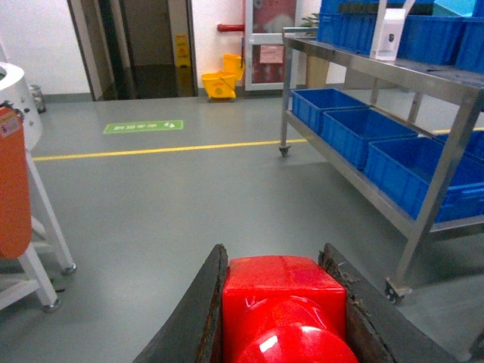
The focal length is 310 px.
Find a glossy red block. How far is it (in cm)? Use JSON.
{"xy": [283, 299], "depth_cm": 7.7}
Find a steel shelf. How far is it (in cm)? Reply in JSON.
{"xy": [392, 76], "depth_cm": 113.2}
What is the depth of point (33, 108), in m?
1.219
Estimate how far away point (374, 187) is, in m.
1.341
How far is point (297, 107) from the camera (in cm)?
213.0
